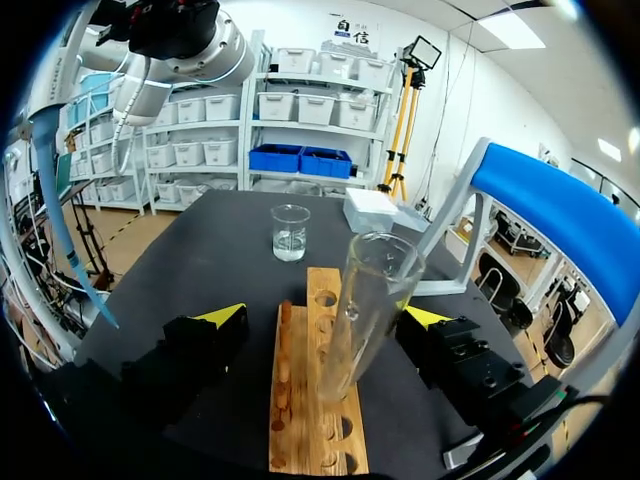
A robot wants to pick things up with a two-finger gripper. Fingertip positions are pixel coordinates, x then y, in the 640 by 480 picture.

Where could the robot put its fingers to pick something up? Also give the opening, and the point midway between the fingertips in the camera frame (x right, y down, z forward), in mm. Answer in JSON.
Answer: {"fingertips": [[264, 226], [314, 229]], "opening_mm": 86, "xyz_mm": [-60, -10, 359]}

